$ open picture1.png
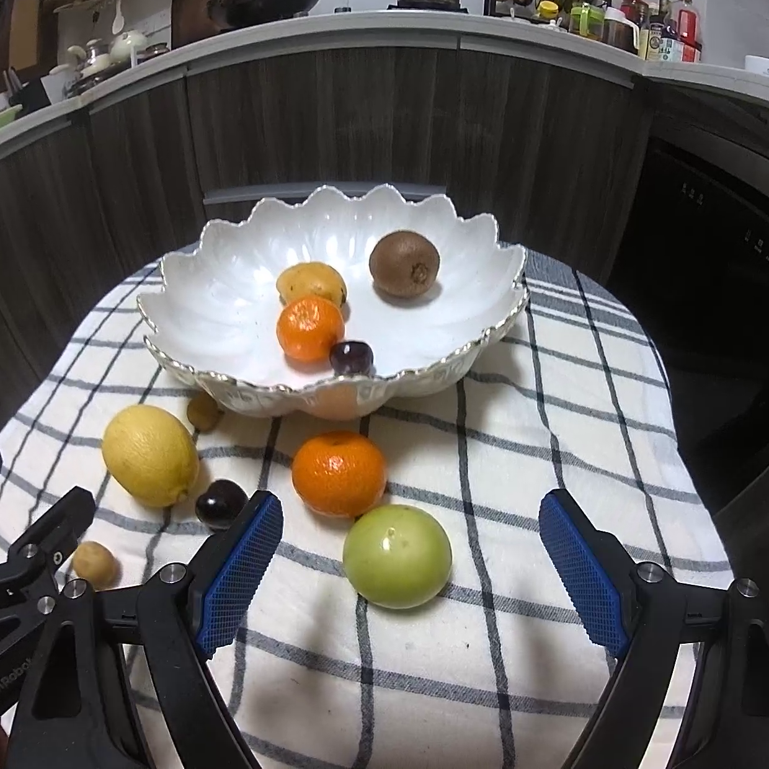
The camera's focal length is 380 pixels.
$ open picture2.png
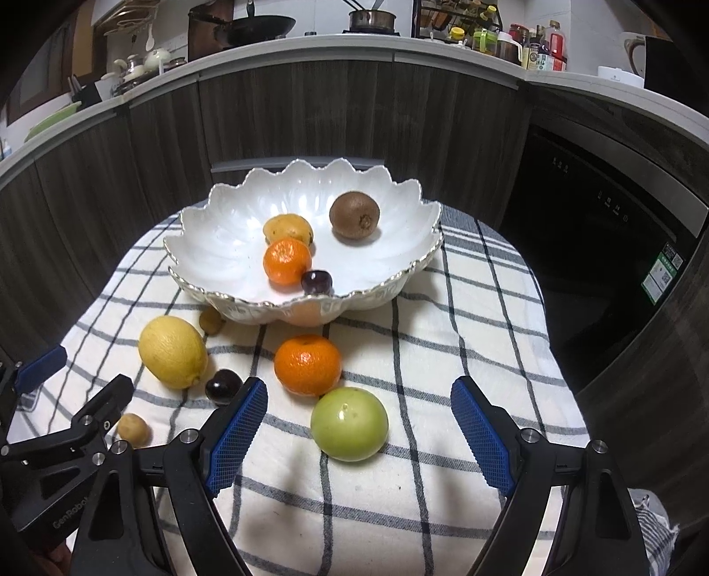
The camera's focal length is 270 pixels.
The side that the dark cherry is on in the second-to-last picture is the left.
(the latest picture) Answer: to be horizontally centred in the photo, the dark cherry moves right.
